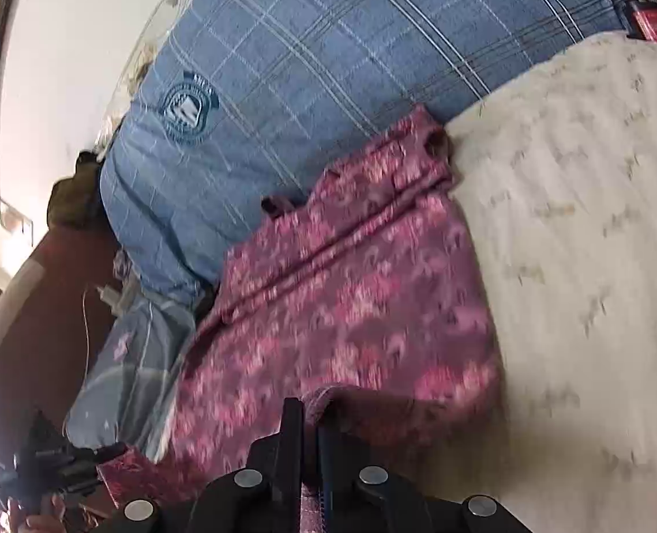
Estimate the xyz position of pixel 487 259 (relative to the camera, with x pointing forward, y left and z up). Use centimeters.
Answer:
(22.2, -10.6, 0.7)

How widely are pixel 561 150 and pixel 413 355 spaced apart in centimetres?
19.3

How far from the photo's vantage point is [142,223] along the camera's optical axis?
0.674m

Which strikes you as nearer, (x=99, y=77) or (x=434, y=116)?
(x=434, y=116)

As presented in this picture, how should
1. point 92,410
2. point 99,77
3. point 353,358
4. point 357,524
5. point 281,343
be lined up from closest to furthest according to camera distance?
point 357,524 → point 353,358 → point 281,343 → point 92,410 → point 99,77

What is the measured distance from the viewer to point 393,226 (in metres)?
0.312

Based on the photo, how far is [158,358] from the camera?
638 millimetres

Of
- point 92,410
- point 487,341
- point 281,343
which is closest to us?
point 487,341

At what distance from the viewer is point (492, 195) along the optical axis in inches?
9.87

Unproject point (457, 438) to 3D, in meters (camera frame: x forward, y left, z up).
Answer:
(0.166, -0.071, -0.089)

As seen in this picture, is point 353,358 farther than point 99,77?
No

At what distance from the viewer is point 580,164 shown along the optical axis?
0.200m

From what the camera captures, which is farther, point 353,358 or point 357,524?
point 353,358

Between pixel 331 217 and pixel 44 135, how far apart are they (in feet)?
4.468

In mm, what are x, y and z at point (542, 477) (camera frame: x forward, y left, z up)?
(122, -103, -93)

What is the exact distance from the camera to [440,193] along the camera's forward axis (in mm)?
290

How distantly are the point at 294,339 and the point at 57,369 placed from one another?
30.97 inches

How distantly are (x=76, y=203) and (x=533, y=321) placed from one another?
45.56 inches

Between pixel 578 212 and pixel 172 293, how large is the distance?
756 millimetres

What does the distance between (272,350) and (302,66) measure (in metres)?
0.347

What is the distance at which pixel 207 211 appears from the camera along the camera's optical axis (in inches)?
23.52

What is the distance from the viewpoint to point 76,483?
0.264 metres

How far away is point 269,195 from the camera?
1.766ft
